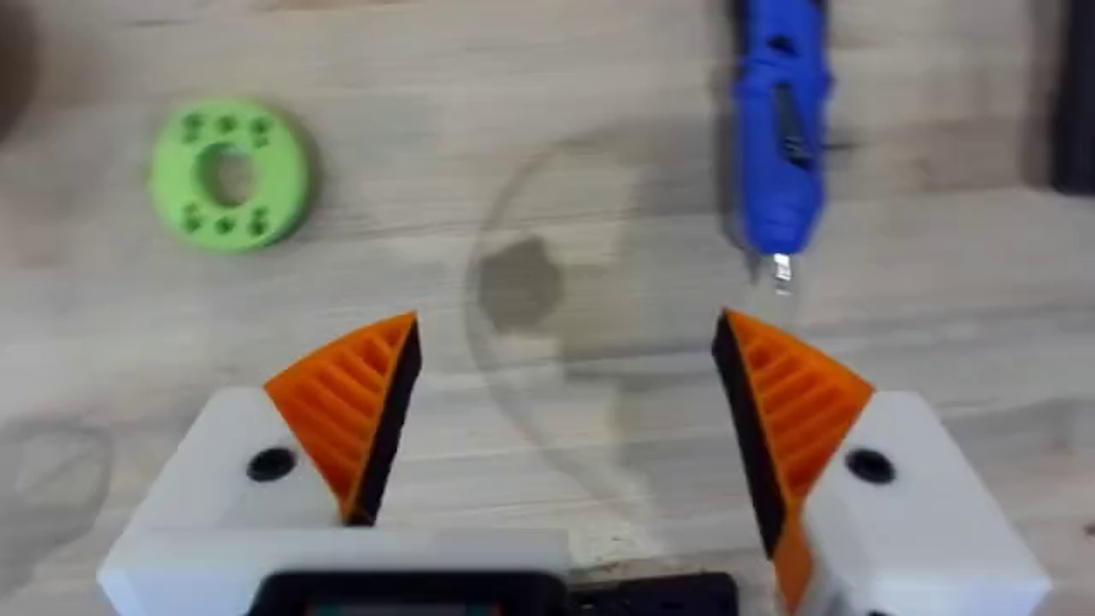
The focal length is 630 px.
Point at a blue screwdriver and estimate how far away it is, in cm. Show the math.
Location: (784, 79)
Edges: (737, 146), (821, 144)
Apparent size = √((821 − 737)² + (146 − 144)²) = 84 px
Physical size ≈ 4.4 cm
Depth = focal length × physical size ÷ apparent size = 630 × 4.4 ÷ 84 = 33.0 cm
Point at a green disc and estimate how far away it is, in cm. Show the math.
Location: (226, 127)
Edges: (151, 175), (308, 175)
Apparent size = 308 − 151 = 157 px
Physical size ≈ 9.1 cm
Depth = focal length × physical size ÷ apparent size = 630 × 9.1 ÷ 157 = 36.5 cm
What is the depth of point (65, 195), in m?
0.39
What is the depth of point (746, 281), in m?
0.39
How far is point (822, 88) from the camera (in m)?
0.34
